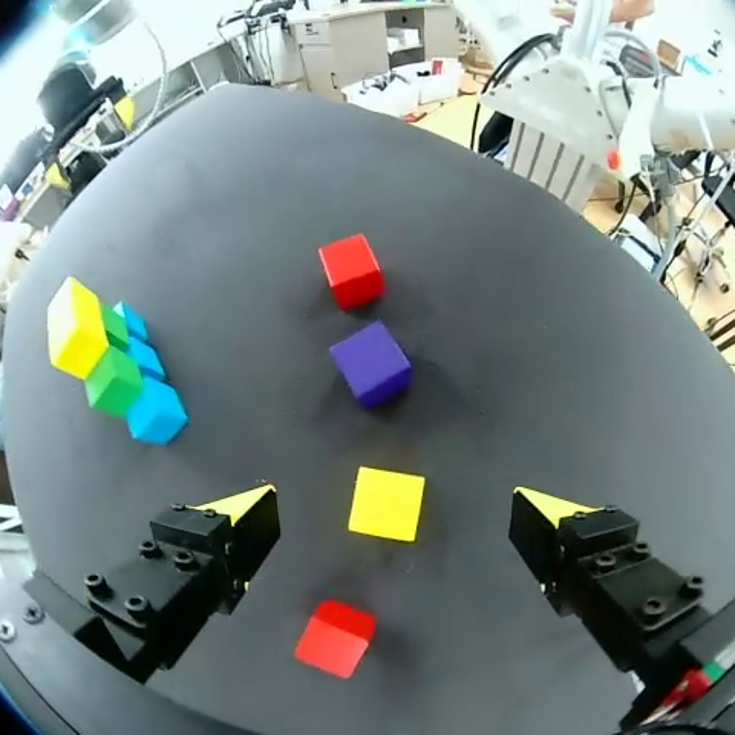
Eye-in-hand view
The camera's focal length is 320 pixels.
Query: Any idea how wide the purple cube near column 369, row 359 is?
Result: 30 millimetres
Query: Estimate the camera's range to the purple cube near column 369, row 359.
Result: 158 millimetres
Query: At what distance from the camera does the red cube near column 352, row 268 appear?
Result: 176 millimetres
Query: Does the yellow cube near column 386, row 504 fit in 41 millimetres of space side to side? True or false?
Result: True
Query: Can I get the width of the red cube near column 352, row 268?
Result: 29 millimetres
